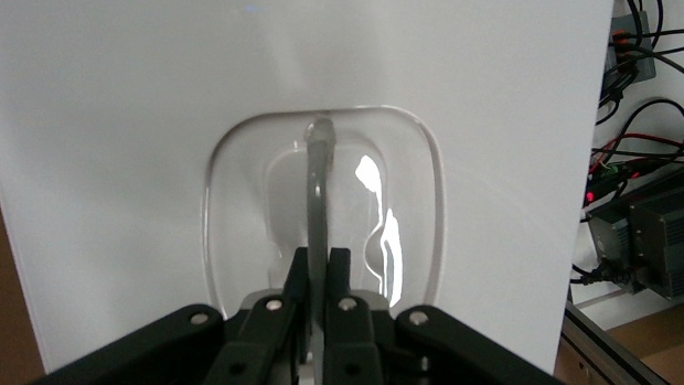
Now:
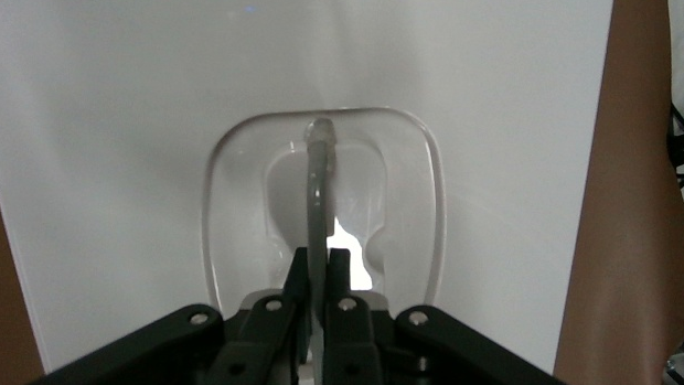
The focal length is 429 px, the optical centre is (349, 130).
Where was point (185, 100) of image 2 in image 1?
[186, 102]
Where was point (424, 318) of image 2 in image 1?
on the gripper
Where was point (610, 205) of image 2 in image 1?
hidden
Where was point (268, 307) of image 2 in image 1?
on the gripper
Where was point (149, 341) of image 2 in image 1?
on the gripper
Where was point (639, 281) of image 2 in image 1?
hidden
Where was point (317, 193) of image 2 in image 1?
moved
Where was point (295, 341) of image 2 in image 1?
on the gripper
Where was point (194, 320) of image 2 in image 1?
on the gripper
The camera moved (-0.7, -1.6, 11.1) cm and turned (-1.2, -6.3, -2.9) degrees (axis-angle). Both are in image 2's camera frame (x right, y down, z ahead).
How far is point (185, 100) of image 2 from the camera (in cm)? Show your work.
Same point in image 1: (186, 102)
Lens distortion: small
Corrected for the turn = (186, 102) rotated by (1.2, 6.3, 2.9) degrees = (240, 87)
Shift in x = 240 - 185 = 55 px
Pixels from centre = 240 - 349 = -109 px
Depth = (focal length * move right - pixels from centre * move ahead) / shift = (429 * (-0.7) - (-109) * 11.1) / 55 = (-300.3 - (-1209.9)) / 55 = 909.6 / 55 = 16.5 cm
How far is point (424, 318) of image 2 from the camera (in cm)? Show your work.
Same point in image 1: it moves with the camera, so can't triangulate
Depth: about 10.9 cm
